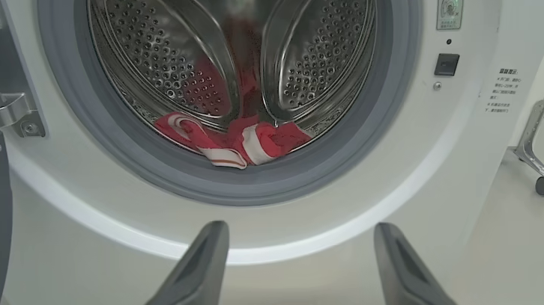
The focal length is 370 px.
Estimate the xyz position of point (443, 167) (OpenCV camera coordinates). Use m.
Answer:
(0.184, 0.016, 0.375)

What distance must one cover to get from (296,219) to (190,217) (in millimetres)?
117

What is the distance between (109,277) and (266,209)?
193 mm

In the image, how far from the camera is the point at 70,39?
315 mm

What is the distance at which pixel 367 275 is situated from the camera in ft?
1.471

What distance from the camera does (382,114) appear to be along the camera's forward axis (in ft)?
1.173

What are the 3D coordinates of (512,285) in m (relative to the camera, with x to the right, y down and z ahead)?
(0.489, 0.268, 0.663)

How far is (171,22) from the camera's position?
640mm

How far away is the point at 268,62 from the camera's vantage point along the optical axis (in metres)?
0.671

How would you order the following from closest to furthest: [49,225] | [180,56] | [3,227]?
1. [3,227]
2. [49,225]
3. [180,56]

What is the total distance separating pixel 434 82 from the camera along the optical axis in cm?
34.8

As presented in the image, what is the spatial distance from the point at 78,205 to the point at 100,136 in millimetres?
82

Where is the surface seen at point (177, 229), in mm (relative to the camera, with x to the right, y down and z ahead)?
(-105, 87, 410)

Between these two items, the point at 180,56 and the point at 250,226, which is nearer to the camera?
the point at 250,226

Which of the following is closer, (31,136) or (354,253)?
(31,136)

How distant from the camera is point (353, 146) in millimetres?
374

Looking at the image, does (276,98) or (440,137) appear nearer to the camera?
(440,137)

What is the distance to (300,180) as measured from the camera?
1.275 ft

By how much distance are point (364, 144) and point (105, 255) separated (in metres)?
0.299

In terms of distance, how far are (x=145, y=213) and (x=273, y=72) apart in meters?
0.378

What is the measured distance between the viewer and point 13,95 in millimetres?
324

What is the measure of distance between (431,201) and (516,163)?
93.0 centimetres

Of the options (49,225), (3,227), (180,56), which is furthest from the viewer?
(180,56)
